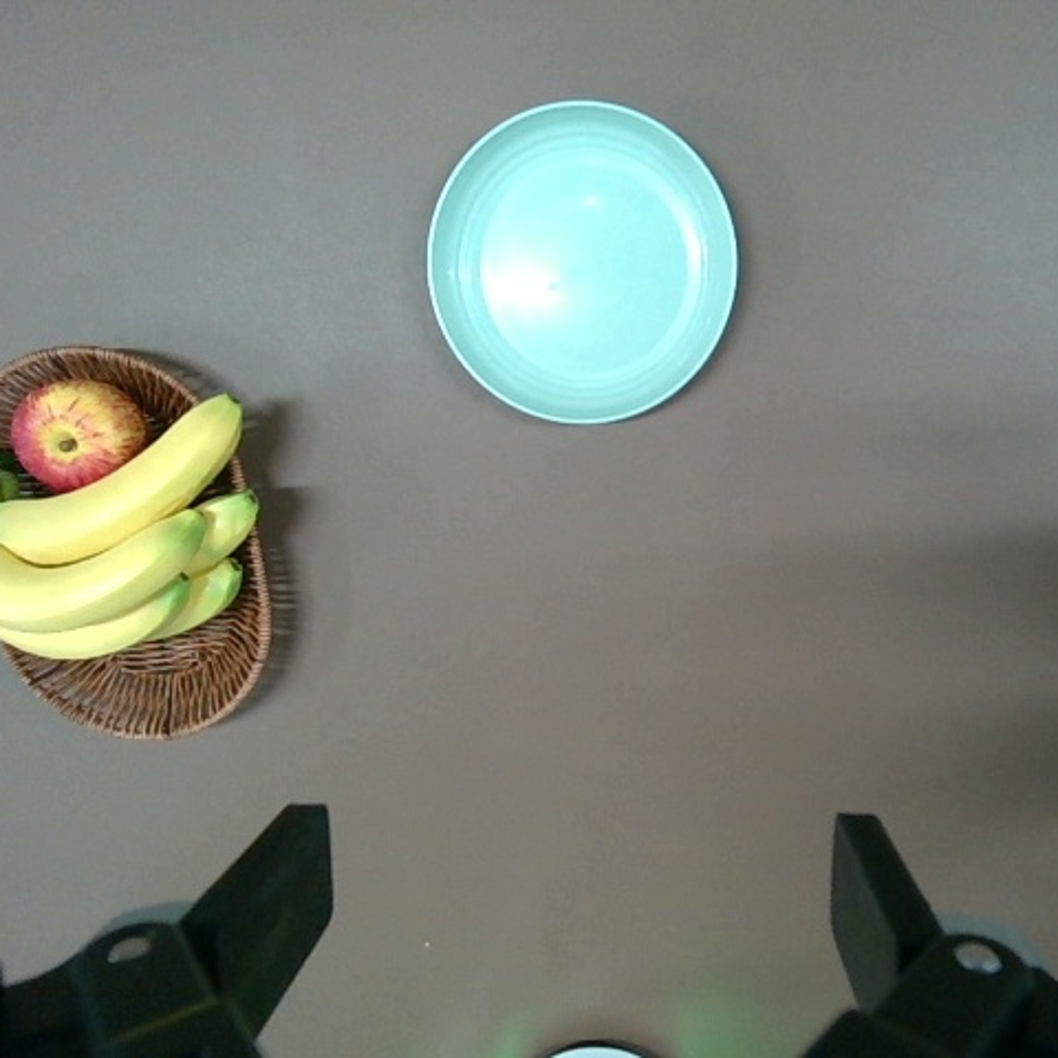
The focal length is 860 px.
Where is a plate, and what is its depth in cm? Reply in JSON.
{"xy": [583, 247], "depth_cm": 56.2}
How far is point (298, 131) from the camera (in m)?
0.554
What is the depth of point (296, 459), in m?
0.604
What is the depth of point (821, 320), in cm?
57.4
